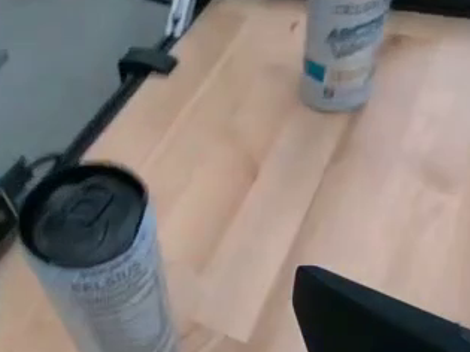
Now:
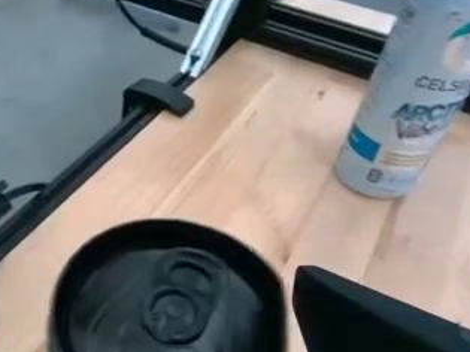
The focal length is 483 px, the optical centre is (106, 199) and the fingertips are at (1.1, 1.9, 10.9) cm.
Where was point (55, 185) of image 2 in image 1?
[68, 153]
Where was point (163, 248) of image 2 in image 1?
[84, 179]
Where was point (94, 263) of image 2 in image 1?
[43, 199]
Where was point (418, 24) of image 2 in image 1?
out of view
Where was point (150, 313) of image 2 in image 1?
[72, 215]
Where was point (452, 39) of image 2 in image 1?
out of view
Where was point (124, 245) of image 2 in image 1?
[62, 182]
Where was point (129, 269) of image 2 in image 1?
[61, 195]
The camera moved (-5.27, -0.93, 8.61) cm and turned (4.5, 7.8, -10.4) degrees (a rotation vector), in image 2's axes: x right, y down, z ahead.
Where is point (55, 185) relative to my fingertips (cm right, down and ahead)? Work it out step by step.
Match in image 1: (68, 153)
Lens distortion: small
Without the rotation = (68, 153) rotated by (-4.5, -7.8, 10.4) degrees = (7, 178)
Parallax in x = 7 - 55 = -48 px
Pixels from centre = 7 - 106 = -99 px
Depth = (focal length * move right - pixels from centre * move ahead) / parallax = (483 * (-5.27) - (-99) * 8.61) / (-48) = (-2545.41 - (-852.39)) / (-48) = -1693.02 / (-48) = 35.3 cm
Right of the camera = (x - centre x) * depth / focal length = (55 - 106) * 35.3 / 483 = -3.7 cm
Down from the camera = (y - centre y) * depth / focal length = (185 - 199) * 35.3 / 483 = -1.0 cm
Offset = (right, down, depth) - fingertips = (-3.7, -1.0, 35.3) - (1.1, 1.9, 10.9) = (-4.8, -2.9, 24.4) cm
Between the fingers? no
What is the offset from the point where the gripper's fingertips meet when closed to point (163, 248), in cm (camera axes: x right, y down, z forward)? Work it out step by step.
Match in image 1: (84, 179)
Lens distortion: small
Without the rotation = (84, 179) rotated by (-4.5, -7.8, 10.4) degrees = (18, 207)
Parallax in x = 18 - 163 = -145 px
Pixels from centre = 18 - 106 = -88 px
Depth = (focal length * move right - pixels from centre * move ahead) / parallax = (483 * (-5.27) - (-88) * 8.61) / (-145) = (-2545.41 - (-757.68)) / (-145) = -1787.73 / (-145) = 12.3 cm
Right of the camera = (x - centre x) * depth / focal length = (163 - 106) * 12.3 / 483 = 1.5 cm
Down from the camera = (y - centre y) * depth / focal length = (248 - 199) * 12.3 / 483 = 1.2 cm
Offset = (right, down, depth) - fingertips = (1.5, 1.2, 12.3) - (1.1, 1.9, 10.9) = (0.4, -0.7, 1.4) cm
Between the fingers? no
